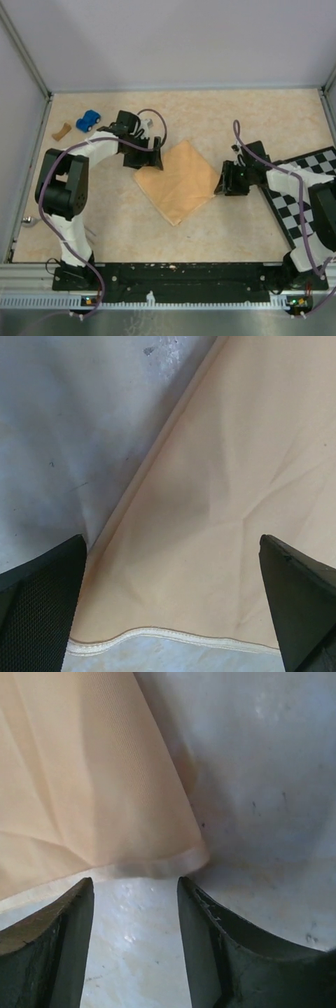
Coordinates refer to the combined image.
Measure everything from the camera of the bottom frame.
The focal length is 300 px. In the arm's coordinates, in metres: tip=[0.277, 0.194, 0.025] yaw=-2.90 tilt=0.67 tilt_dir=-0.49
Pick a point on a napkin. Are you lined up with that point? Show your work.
Napkin: pixel (50, 770)
Going straight down, the gripper lands at: (146, 875)
Offset right in the image ≈ -0.057 m
Offset up in the image ≈ 0.048 m
Image right, in the arm's axes = (cos(yaw), sin(yaw)) = (cos(-2.90), sin(-2.90)) = (-0.971, -0.239)
Image up, in the arm's axes = (-sin(yaw), cos(yaw)) = (0.239, -0.971)
Move = offset right × image right + offset up × image up = -0.057 × (-0.971, -0.239) + 0.048 × (0.239, -0.971) = (0.067, -0.033) m
Goal = tip + move = (0.277, 0.194) + (0.067, -0.033) = (0.344, 0.161) m
Distance to move = √(0.067² + (-0.033)²) = 0.075 m
Lined up (within 0.02 m)? 0.075 ≥ 0.02, so no
